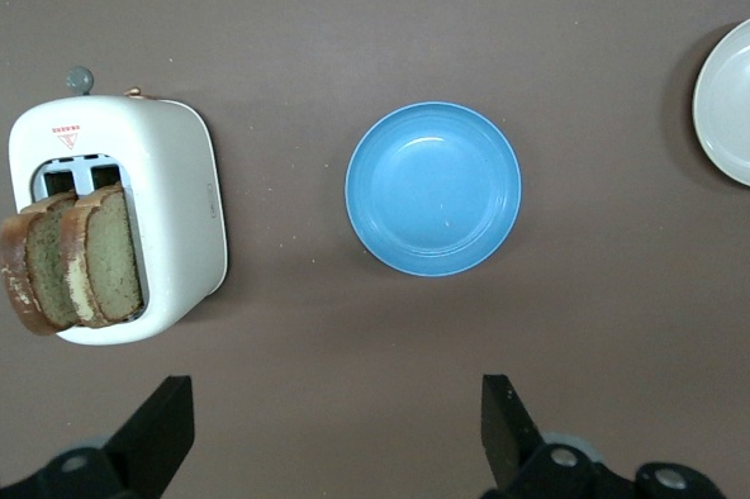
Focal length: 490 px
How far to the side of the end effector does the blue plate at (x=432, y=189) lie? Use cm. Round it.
right by 8
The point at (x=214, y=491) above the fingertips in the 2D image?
no
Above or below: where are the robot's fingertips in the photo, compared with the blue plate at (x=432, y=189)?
below
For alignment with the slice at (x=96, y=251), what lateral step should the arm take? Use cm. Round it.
left by 20
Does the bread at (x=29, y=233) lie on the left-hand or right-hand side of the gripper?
left
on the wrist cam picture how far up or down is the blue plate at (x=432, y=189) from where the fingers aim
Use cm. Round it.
up by 4
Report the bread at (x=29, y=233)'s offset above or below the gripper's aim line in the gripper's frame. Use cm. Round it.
up by 2
